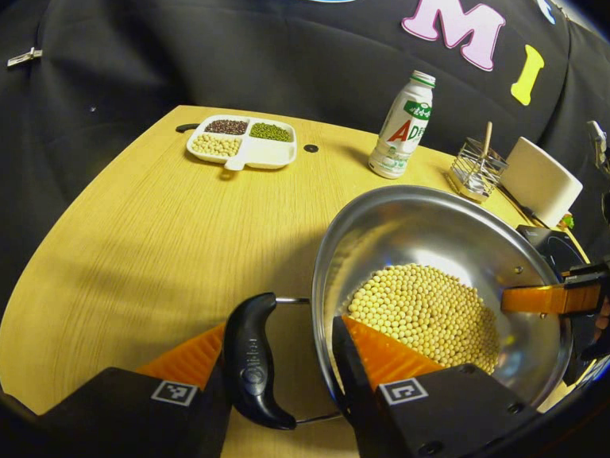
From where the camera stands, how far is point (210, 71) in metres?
0.428

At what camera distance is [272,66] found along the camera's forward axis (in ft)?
1.516

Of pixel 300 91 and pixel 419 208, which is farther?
pixel 300 91

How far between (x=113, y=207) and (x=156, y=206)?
0.050m

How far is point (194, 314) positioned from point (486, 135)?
61.2cm

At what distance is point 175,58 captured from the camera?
14.79 inches

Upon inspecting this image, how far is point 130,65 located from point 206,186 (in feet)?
1.457

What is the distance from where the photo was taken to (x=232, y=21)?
0.347 m

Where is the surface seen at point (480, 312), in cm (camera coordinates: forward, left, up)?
(21.7, -19.4, -10.7)

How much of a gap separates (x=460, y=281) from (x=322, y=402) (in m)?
0.203

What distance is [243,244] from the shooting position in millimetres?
229

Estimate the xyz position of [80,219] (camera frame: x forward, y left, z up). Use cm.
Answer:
(18.5, 22.9, 0.6)

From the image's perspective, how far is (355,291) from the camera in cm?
20.9

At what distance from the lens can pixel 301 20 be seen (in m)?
0.384

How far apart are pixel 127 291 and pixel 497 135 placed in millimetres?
1021

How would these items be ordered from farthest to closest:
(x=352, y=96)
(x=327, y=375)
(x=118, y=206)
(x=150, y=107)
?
(x=352, y=96) > (x=150, y=107) > (x=118, y=206) > (x=327, y=375)

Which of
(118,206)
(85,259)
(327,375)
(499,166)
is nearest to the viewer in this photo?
(327,375)

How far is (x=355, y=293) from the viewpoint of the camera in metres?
0.208

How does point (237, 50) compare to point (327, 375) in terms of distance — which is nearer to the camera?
point (327, 375)

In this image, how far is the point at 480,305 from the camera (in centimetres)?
22.3

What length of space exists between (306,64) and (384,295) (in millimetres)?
569

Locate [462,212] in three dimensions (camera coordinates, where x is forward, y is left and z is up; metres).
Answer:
(0.227, -0.164, 0.016)

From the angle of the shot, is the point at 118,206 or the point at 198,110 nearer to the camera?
the point at 118,206
